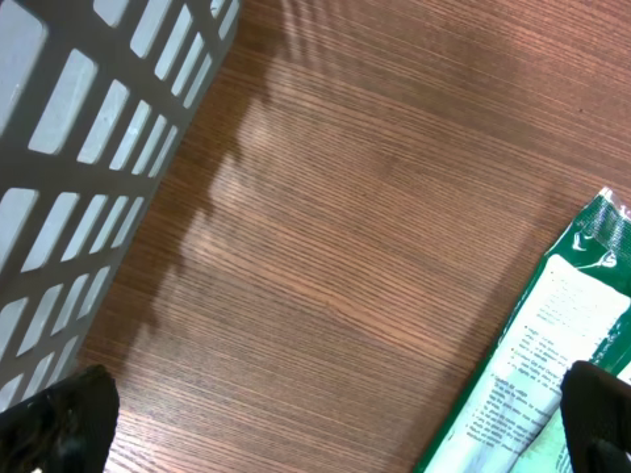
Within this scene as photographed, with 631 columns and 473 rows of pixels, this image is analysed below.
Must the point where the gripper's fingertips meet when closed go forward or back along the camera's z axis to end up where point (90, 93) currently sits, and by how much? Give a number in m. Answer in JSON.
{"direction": "forward", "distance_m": 0.039}

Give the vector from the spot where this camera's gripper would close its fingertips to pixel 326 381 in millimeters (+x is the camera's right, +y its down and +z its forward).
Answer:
(2, 52, 158)

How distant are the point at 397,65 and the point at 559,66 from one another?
0.098 meters

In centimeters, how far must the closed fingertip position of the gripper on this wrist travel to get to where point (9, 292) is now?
11.8

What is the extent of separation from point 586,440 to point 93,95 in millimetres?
157

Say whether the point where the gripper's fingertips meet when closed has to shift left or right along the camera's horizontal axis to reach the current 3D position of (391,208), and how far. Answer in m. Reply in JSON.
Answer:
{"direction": "right", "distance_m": 0.040}

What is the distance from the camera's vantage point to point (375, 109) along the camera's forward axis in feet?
0.819

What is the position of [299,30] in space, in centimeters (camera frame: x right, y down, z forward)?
(-0.9, -12.0, 25.0)

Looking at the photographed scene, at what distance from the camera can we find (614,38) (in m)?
0.245

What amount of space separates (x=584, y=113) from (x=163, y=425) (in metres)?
0.313

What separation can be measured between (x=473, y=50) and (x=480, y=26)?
0.015 metres

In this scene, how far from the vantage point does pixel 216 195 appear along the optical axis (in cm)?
25.3

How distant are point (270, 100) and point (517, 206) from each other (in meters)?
0.160

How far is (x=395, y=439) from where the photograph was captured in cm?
25.3

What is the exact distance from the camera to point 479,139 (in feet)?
0.814

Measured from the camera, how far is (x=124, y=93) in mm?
155

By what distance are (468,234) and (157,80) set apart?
0.182 m

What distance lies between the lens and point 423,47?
24.8 centimetres

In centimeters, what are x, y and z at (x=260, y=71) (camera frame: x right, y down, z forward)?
(-3.2, -9.6, 25.2)

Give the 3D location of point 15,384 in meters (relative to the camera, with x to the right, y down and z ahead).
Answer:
(-0.127, 0.063, 0.186)

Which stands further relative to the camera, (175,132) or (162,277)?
(162,277)

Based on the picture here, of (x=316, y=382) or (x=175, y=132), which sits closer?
(x=175, y=132)

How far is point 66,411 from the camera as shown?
0.269ft

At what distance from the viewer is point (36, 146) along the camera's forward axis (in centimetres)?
12.2
